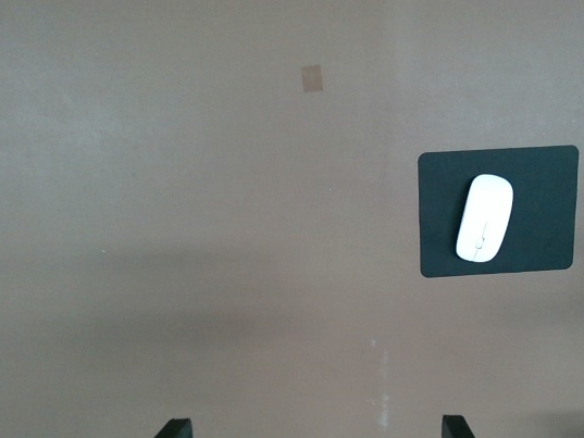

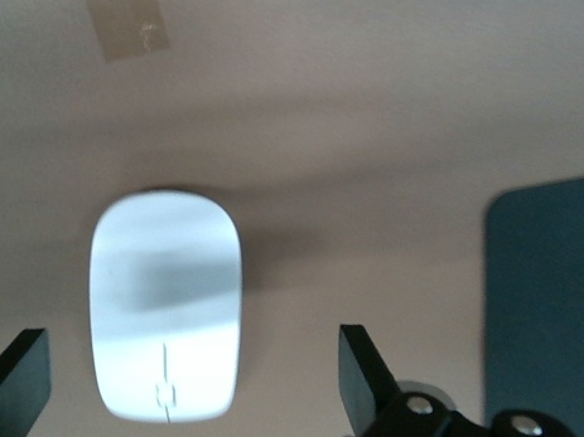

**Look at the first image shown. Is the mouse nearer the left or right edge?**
right

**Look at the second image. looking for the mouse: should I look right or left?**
left

